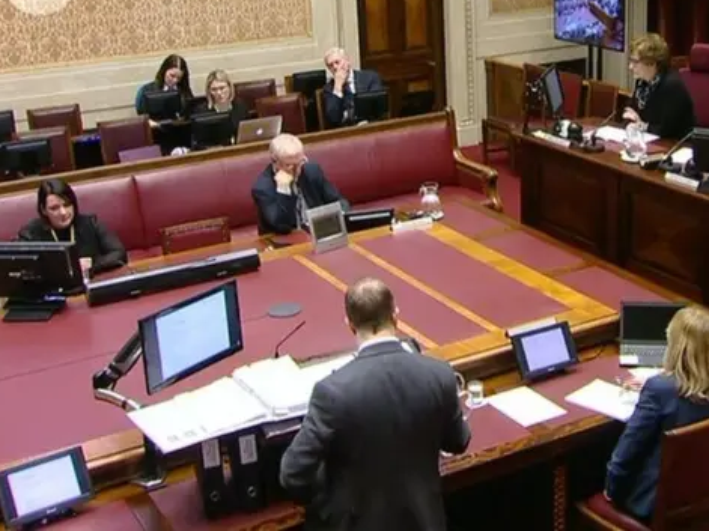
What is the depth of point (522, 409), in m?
4.102
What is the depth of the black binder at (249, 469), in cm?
351.6
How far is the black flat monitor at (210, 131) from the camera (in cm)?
754.3
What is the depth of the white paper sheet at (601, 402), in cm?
412.1
